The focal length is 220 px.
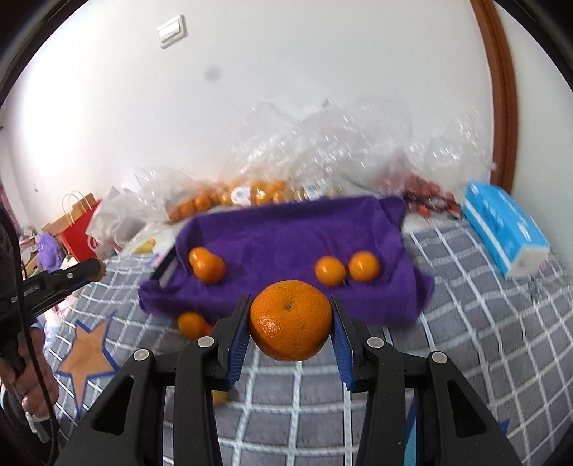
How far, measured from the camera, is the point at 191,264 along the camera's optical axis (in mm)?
298

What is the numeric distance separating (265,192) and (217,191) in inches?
5.88

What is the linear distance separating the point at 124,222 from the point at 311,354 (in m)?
0.70

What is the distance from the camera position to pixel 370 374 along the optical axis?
0.06 metres

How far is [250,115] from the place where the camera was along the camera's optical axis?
1.213 ft

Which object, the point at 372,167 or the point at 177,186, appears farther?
the point at 177,186

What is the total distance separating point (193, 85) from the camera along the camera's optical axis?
39.9cm

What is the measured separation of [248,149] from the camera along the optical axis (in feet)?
1.42

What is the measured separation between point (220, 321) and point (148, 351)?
36 millimetres

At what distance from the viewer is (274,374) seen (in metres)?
0.17

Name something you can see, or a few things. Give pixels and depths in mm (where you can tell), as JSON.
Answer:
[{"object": "blue tissue pack", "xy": [505, 229]}, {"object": "purple cloth", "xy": [287, 229], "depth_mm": 355}]

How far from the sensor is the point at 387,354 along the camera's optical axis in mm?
68

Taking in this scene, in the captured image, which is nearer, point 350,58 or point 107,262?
point 350,58

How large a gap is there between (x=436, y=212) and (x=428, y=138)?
8.32 inches

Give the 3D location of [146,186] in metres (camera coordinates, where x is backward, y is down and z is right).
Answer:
(-0.376, -0.120, -0.298)

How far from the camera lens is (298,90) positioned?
0.39m

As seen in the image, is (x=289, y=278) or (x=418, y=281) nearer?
(x=418, y=281)

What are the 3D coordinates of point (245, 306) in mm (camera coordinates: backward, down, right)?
(-104, 30, -22)
